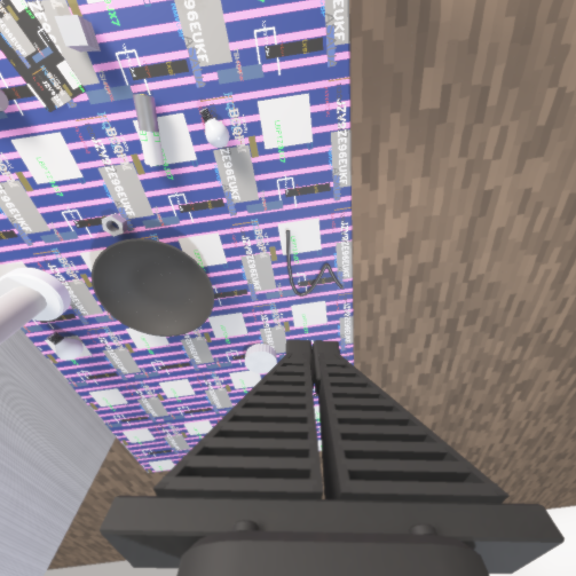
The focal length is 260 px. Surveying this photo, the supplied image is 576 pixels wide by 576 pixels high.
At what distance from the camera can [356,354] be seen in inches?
64.21

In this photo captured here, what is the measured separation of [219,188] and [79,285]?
284 mm

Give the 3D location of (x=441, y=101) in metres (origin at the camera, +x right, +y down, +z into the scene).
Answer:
(0.574, -0.700, 0.936)

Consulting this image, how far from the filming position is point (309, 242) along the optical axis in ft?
1.29

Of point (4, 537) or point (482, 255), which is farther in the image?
point (482, 255)

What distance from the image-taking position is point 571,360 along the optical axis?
69.06 inches

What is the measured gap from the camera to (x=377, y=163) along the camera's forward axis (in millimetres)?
1041

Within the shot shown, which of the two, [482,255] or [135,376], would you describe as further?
[482,255]

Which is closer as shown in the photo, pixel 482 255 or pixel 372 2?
pixel 372 2

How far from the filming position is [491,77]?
902 millimetres

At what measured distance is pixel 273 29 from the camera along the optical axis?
0.26 meters

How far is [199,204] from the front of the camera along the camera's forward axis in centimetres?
35.7

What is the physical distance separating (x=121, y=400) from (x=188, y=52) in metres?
0.64

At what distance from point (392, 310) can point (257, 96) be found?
136.7cm

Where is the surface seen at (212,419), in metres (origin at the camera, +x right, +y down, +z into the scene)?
(-0.181, 0.314, 0.625)

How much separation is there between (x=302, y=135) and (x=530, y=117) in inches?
48.62

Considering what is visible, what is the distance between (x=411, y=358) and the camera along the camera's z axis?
5.499 feet
